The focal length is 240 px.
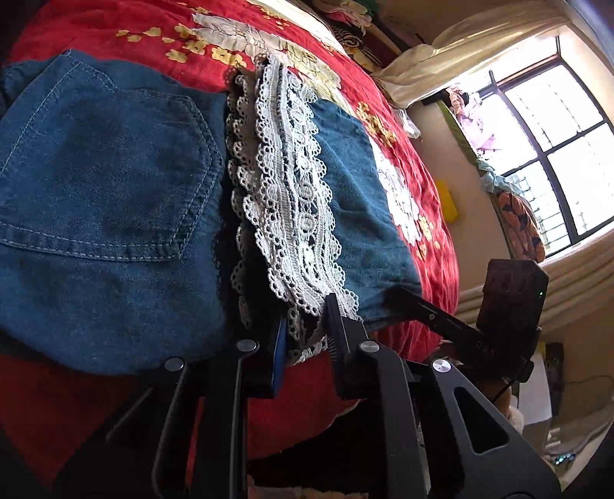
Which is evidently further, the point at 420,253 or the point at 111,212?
the point at 420,253

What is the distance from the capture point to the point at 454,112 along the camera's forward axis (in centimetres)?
146.2

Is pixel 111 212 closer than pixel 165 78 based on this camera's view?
Yes

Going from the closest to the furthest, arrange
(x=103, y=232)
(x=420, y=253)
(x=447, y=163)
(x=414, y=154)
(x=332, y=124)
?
(x=103, y=232) → (x=332, y=124) → (x=420, y=253) → (x=414, y=154) → (x=447, y=163)

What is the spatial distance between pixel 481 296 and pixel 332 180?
1.451 m

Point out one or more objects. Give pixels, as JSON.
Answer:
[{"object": "window", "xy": [556, 146]}, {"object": "white lace hem", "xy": [284, 200]}, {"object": "red flowered bedspread", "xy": [114, 23]}]

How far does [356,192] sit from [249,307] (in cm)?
12.5

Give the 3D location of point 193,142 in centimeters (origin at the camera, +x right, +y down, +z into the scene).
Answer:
(-5.6, -5.1, 10.0)

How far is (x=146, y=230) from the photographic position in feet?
0.251

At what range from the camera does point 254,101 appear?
12.9 centimetres

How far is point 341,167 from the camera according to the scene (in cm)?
18.1

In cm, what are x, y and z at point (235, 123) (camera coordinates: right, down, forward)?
(-4.1, -7.1, 12.0)

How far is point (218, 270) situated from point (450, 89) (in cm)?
225.5

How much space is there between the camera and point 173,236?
8.6cm

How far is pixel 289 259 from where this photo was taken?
0.119 metres

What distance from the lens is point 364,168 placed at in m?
0.220

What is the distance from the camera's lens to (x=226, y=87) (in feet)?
0.414

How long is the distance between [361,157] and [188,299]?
0.667ft
